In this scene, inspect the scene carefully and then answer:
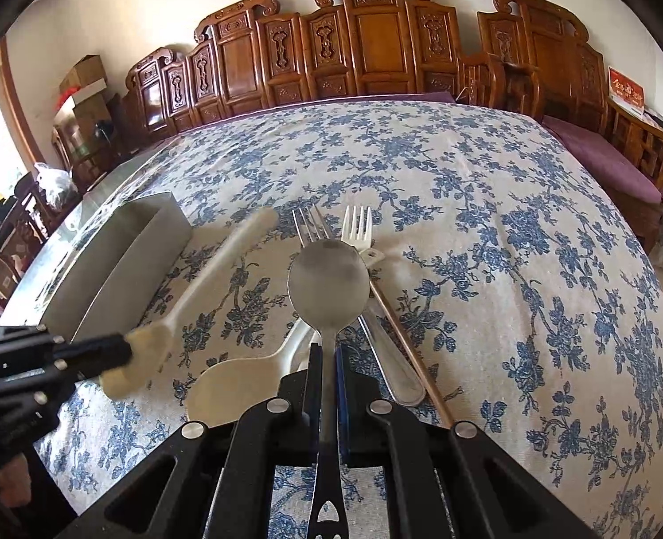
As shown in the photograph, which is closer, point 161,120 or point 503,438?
point 503,438

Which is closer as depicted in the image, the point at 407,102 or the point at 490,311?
the point at 490,311

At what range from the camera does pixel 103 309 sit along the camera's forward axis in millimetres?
165

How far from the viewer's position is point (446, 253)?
20.2 cm

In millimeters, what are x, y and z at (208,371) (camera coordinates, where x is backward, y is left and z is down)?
(-152, 78, 64)

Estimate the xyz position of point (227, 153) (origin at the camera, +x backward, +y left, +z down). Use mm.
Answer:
(-443, 188, -214)

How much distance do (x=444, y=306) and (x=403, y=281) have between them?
1.40 inches

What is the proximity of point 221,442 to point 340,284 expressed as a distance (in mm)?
96

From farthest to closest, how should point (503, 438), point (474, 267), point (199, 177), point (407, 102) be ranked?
point (407, 102), point (199, 177), point (474, 267), point (503, 438)

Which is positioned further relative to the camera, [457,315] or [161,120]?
[161,120]

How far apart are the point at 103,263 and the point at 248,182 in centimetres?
22.2

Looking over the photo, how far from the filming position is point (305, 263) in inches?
5.66

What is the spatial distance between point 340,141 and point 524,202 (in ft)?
0.899

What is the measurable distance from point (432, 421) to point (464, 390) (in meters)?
0.026

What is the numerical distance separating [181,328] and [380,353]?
0.516 feet

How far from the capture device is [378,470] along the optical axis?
11.1cm

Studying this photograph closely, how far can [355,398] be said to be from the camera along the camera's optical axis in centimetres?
8.3

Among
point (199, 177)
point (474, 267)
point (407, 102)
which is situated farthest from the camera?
point (407, 102)

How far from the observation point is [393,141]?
14.17 inches

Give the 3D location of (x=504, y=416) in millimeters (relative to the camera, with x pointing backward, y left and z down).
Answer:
(-114, -98, 81)

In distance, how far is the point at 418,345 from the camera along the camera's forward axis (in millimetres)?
156

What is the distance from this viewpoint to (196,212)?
31.6 cm

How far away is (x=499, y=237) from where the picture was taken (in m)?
0.203
